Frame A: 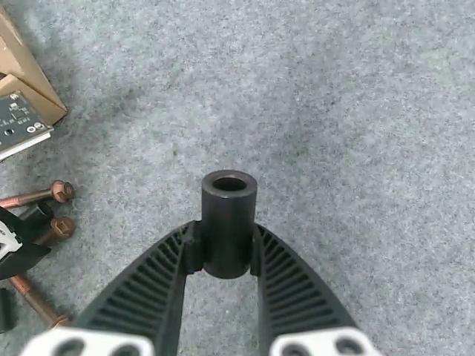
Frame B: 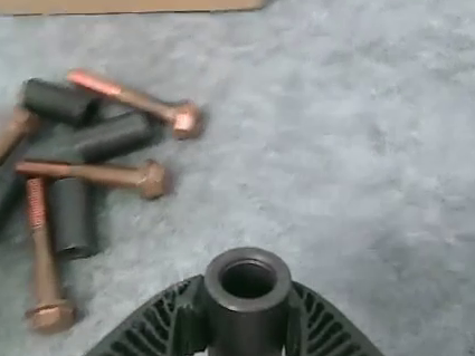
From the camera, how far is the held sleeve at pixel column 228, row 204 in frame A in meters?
0.114 metres
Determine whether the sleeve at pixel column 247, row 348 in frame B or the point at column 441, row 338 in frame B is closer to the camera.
the sleeve at pixel column 247, row 348 in frame B
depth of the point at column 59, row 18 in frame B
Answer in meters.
0.296 metres
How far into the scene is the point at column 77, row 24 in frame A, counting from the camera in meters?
0.346 metres
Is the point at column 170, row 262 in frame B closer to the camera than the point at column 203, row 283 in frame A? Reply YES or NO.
YES
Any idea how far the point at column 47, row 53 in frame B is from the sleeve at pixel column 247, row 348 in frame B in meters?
0.226 metres
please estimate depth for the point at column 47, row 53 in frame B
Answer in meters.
0.287 metres
